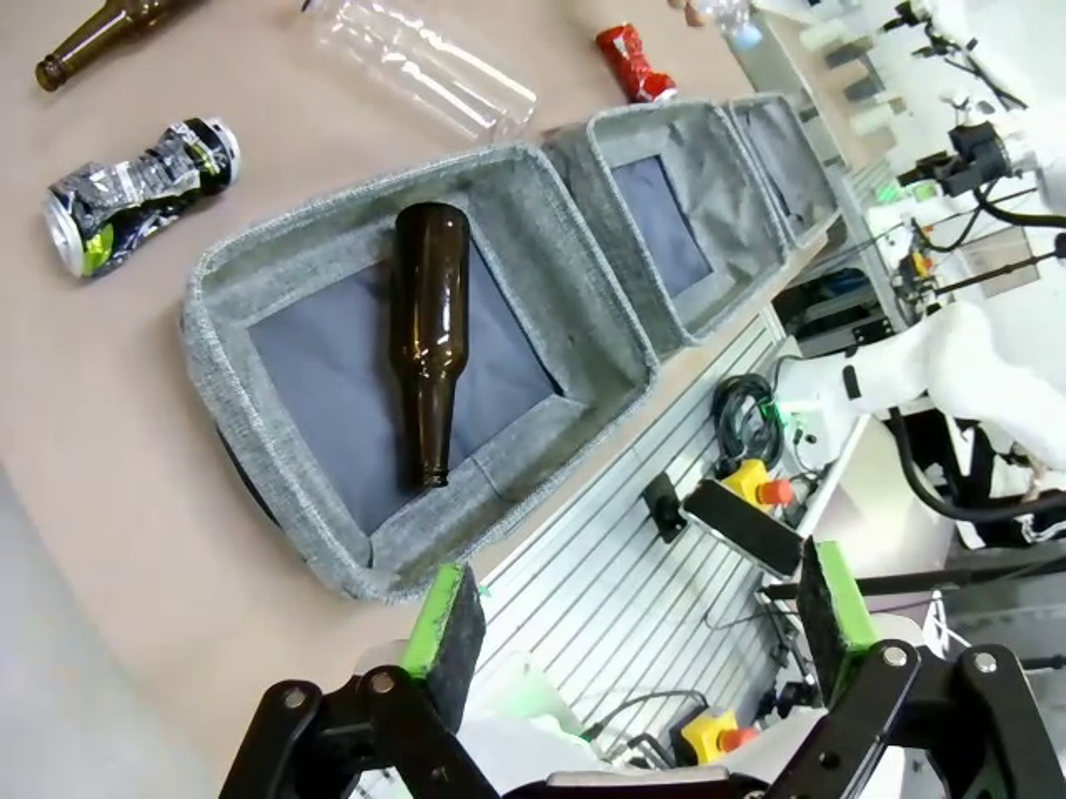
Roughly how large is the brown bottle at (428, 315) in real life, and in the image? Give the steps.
Real size ~ 19.6 cm
Endpoints: (424, 486), (432, 204)
Size in the image = sqrt((432 - 424)**2 + (486 - 204)**2) = 282 px
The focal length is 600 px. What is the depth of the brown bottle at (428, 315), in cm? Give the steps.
Depth = focal length * real size / size in the image = 600 * 19.6 / 282 = 41.7 cm
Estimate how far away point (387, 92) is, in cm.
46.1
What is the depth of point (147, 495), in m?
0.303
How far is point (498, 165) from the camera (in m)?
0.434
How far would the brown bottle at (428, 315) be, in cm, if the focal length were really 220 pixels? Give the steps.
Depth = focal length * real size / size in the image = 220 * 19.6 / 282 = 15.3 cm
